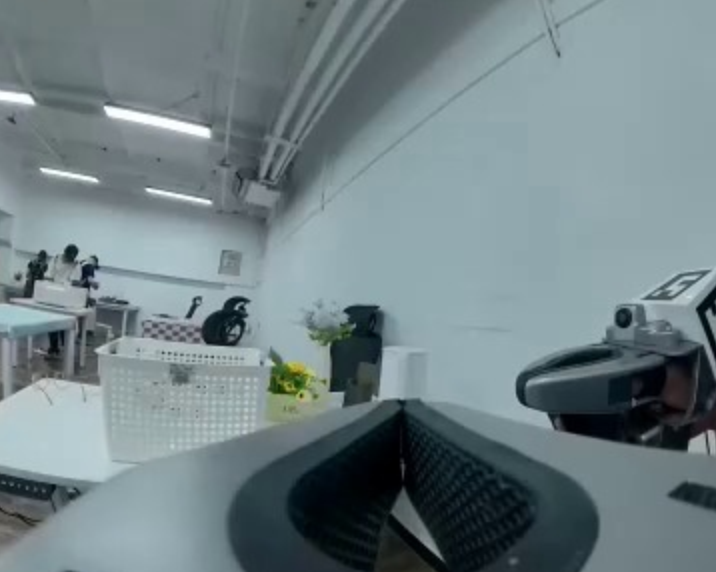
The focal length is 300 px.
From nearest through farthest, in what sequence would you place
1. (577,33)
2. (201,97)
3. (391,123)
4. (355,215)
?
1. (577,33)
2. (391,123)
3. (355,215)
4. (201,97)

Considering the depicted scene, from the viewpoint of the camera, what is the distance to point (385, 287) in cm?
173.7

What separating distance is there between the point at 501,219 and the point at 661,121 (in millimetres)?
606

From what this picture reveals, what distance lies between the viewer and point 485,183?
108.2 centimetres

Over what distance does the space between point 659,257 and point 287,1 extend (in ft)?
10.993

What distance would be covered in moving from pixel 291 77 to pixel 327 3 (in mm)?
979

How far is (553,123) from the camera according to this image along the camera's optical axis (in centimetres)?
79.5

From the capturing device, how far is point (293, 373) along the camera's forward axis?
91.8 centimetres

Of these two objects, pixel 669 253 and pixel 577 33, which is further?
pixel 577 33

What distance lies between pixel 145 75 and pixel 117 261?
3968 mm

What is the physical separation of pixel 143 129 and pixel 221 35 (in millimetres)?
2489

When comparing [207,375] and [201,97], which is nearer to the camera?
[207,375]

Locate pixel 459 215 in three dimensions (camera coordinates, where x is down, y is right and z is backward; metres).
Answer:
(-0.301, 0.428, -1.214)

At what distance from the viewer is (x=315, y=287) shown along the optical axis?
3002 mm

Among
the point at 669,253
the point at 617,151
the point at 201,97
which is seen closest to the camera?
the point at 669,253

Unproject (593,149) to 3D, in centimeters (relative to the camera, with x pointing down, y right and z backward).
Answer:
(-39.7, 68.6, -67.4)

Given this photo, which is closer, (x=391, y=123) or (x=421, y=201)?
(x=421, y=201)

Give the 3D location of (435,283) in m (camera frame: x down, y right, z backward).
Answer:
(-0.010, 0.344, -1.328)

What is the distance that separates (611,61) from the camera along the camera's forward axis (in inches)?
22.83

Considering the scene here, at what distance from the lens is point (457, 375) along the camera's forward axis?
3.758ft

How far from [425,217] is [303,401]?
101.5 cm

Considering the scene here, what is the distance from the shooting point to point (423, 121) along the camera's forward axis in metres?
1.521

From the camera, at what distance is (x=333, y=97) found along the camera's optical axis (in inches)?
84.31
